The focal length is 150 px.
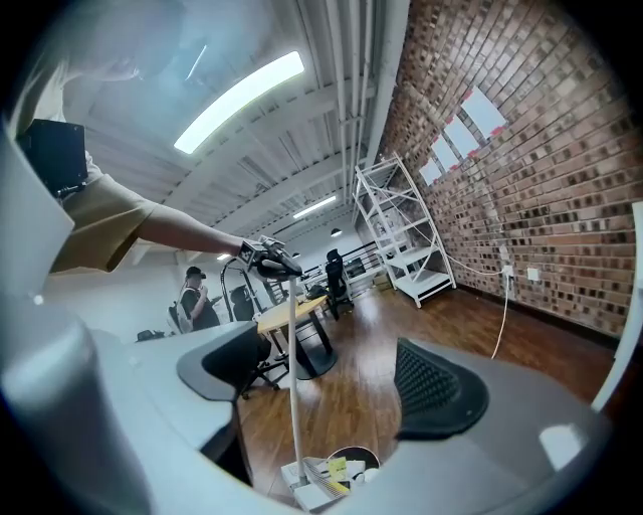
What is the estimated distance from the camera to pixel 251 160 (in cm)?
207.7

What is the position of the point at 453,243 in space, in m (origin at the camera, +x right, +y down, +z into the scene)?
(1.491, -0.104, 1.408)

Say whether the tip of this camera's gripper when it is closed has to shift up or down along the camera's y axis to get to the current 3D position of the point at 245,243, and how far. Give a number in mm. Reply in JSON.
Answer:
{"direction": "up", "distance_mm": 78}

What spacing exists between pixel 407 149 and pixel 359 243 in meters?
3.459

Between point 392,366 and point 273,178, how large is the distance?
341.9 centimetres

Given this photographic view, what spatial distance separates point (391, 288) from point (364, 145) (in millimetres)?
2838

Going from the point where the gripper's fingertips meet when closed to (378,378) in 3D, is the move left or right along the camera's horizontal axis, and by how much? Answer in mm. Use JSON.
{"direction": "right", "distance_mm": 457}

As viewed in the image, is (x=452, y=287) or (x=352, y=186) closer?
(x=452, y=287)

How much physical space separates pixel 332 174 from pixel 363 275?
314.6 cm

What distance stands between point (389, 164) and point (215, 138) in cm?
226.0

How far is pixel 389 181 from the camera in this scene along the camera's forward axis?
7.627 ft

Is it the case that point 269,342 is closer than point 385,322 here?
Yes

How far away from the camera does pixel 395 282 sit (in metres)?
2.497

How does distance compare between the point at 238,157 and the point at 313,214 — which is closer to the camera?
the point at 238,157

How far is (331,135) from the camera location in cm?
224.1

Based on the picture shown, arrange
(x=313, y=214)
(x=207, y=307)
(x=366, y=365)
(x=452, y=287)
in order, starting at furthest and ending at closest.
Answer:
(x=313, y=214), (x=452, y=287), (x=207, y=307), (x=366, y=365)

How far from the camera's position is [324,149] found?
2.567 m

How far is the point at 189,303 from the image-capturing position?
130.5cm

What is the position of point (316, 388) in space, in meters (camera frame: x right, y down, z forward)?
(-0.048, 1.237, 1.114)

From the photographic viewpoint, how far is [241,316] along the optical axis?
1.375 meters

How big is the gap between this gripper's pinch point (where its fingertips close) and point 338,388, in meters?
1.446

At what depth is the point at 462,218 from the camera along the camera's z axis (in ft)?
3.710

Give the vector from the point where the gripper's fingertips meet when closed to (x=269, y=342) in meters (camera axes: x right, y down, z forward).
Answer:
(-0.601, 0.982, 1.454)

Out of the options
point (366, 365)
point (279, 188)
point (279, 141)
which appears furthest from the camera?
point (279, 188)

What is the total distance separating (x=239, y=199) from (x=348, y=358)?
3.416 metres

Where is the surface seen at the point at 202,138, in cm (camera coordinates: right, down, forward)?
(-96.9, -92.9, 85.8)

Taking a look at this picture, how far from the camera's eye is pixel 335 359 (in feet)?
4.751
